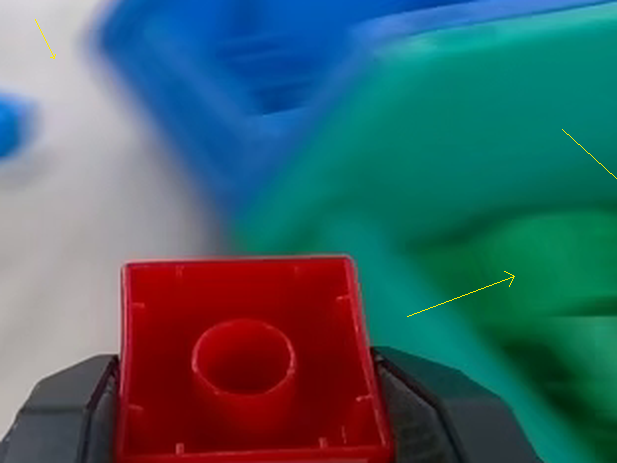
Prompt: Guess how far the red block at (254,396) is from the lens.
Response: 3.3 in

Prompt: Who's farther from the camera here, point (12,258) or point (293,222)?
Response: Point (12,258)

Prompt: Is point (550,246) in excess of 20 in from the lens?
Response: No

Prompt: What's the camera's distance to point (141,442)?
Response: 3.4 in

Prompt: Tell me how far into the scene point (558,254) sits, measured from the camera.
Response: 8.2 in

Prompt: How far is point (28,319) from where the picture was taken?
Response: 8.8 in

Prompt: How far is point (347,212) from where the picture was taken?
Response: 7.9 in

